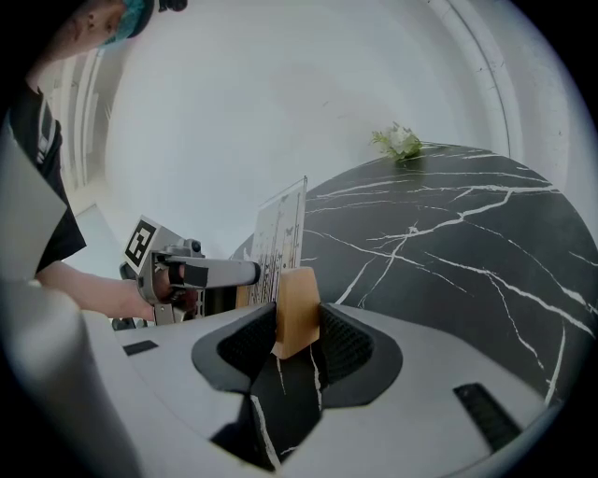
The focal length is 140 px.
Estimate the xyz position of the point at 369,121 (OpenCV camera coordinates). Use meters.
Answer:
(0.272, -0.444, 0.422)

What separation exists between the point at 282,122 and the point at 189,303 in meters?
0.667

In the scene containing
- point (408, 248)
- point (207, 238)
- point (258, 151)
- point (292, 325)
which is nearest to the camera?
point (292, 325)

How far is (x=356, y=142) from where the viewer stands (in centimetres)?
48.1

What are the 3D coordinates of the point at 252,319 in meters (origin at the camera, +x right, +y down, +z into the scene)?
(-0.030, 0.054, 0.081)

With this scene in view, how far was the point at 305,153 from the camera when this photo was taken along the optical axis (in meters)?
0.553

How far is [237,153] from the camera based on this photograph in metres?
0.597

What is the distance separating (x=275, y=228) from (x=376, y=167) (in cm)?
40.6

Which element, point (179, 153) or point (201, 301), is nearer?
point (201, 301)

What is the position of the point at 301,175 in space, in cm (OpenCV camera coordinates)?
(1.1, -28.0, 61.0)

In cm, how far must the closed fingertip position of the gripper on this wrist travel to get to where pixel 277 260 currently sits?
4.1

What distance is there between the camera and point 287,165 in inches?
23.48

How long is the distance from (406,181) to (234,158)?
0.715m

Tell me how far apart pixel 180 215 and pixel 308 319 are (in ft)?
3.868

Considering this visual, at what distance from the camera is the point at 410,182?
208 mm

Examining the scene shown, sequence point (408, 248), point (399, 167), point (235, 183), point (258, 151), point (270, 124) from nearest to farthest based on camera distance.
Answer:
point (408, 248)
point (399, 167)
point (270, 124)
point (258, 151)
point (235, 183)

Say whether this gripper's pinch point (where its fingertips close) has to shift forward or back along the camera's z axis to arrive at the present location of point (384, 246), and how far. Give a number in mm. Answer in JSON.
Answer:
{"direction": "forward", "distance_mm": 39}

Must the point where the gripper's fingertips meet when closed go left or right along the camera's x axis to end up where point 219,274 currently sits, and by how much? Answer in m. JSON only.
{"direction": "left", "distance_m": 0.068}

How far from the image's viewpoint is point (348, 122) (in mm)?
445

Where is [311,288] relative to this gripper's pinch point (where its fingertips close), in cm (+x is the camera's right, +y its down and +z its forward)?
(1.7, -1.1, 0.5)

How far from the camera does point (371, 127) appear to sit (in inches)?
17.04

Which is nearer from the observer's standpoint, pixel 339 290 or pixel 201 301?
pixel 339 290

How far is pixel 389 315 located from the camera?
90 millimetres

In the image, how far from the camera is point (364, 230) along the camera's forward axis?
0.189 meters

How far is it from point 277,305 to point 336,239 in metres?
0.140

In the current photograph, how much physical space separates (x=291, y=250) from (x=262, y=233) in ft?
0.190
